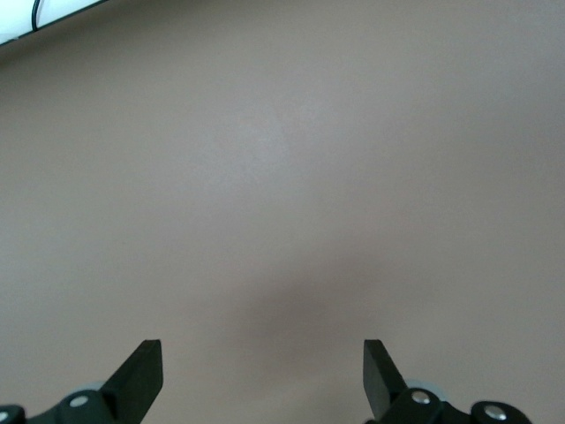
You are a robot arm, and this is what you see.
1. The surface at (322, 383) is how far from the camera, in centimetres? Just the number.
48.1
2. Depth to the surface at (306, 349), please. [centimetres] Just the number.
47.9
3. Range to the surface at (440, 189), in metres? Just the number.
0.458
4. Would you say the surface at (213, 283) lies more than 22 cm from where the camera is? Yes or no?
Yes.
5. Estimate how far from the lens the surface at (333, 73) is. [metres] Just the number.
0.454
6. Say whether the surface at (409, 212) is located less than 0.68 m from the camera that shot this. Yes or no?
Yes.
